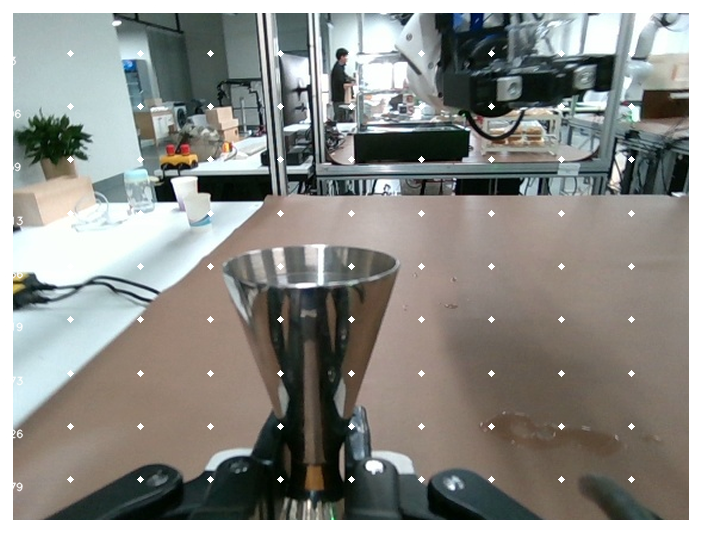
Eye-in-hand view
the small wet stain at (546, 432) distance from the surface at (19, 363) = 637 mm
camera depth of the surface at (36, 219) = 1225 mm
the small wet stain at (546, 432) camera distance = 437 mm
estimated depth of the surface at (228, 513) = 92 mm
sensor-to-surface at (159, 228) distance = 1160 mm
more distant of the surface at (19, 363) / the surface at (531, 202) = the surface at (531, 202)
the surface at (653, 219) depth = 1067 mm
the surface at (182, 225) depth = 1177 mm
